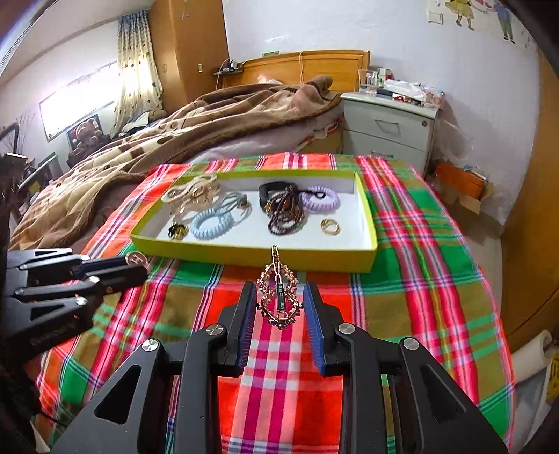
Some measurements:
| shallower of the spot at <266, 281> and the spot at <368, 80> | spot at <266, 281> |
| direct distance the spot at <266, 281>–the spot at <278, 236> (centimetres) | 11 |
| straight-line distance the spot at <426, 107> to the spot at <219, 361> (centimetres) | 100 |
